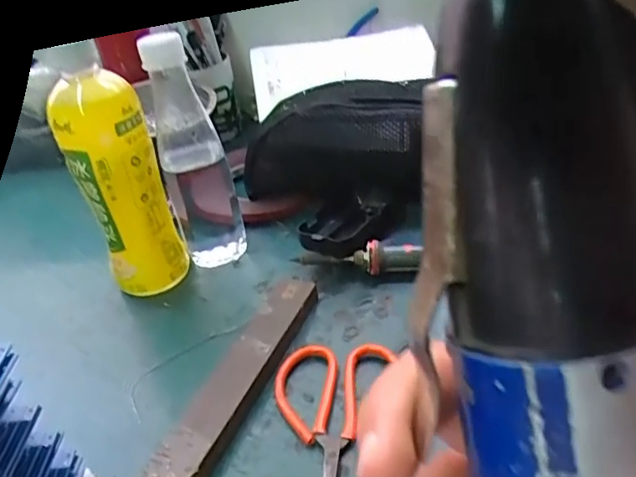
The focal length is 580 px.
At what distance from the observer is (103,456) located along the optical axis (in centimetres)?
34.9

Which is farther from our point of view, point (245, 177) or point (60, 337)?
point (245, 177)

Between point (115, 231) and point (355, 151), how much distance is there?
0.687 feet

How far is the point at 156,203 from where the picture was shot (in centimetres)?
44.7

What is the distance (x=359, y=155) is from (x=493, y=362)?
0.411 m

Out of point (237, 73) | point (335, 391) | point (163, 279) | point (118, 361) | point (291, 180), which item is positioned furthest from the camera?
point (237, 73)

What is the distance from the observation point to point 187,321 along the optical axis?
1.455 feet

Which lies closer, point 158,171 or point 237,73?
point 158,171

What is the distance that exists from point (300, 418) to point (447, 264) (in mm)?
269

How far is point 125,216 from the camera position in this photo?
436 millimetres

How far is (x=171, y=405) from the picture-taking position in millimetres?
369

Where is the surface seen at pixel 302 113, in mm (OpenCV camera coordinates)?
(-13, -107, 492)

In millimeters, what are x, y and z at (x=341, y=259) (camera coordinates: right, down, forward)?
(19, 17, 454)

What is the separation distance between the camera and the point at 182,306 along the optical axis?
461 mm

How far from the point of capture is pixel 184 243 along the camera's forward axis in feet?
1.603

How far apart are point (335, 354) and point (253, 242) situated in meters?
0.153

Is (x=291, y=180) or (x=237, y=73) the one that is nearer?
(x=291, y=180)

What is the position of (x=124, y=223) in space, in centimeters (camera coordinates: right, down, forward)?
(-14.8, -1.1, 43.9)

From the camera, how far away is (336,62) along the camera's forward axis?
2.026 feet

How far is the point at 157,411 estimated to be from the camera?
37.0 centimetres

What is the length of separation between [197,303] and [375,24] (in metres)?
0.396

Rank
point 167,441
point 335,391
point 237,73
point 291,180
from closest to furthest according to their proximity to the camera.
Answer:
point 167,441 < point 335,391 < point 291,180 < point 237,73

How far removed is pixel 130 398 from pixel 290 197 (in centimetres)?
23.9
